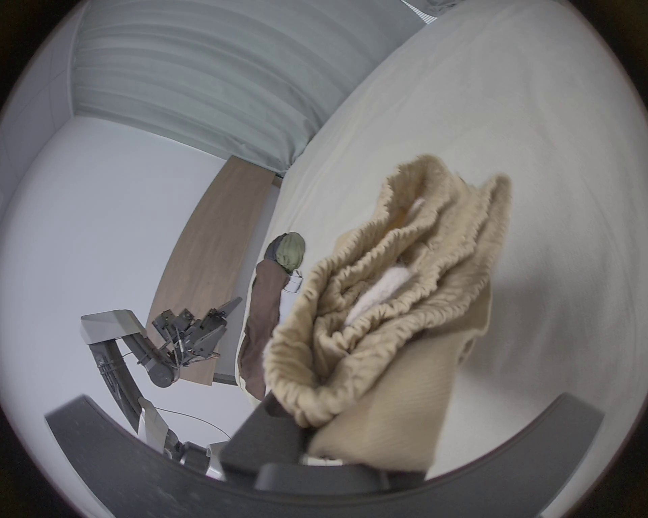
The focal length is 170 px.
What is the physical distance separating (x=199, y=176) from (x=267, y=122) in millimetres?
618

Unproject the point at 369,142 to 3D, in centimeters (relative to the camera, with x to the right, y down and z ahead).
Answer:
(11.3, -28.3, 36.7)

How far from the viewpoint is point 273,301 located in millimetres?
448

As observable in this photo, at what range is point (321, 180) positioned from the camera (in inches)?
21.66

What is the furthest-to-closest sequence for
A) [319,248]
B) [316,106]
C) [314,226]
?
[316,106] → [314,226] → [319,248]

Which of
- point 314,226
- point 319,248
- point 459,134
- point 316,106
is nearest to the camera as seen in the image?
point 459,134

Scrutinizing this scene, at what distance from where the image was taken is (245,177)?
1164 mm

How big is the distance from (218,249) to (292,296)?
2.443 ft

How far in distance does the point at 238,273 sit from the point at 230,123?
1047 millimetres

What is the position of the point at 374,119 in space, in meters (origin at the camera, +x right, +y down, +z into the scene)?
(0.140, -0.379, 0.386)

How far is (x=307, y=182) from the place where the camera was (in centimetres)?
68.4

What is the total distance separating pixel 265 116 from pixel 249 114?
0.115 meters

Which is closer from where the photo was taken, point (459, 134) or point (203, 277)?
point (459, 134)

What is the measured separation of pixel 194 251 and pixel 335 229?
87.9 cm

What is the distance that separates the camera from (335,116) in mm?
800

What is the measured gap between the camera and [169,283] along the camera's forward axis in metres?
0.723

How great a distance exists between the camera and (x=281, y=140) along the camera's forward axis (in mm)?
1077

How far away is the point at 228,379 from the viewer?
0.733 m

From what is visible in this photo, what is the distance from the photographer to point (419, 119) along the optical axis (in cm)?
24.0

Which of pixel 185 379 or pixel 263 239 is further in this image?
pixel 263 239

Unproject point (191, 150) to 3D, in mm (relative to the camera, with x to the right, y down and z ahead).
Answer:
(-1045, -869, 1045)

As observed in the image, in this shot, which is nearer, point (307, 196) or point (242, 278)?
point (307, 196)

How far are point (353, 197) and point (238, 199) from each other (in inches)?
39.92
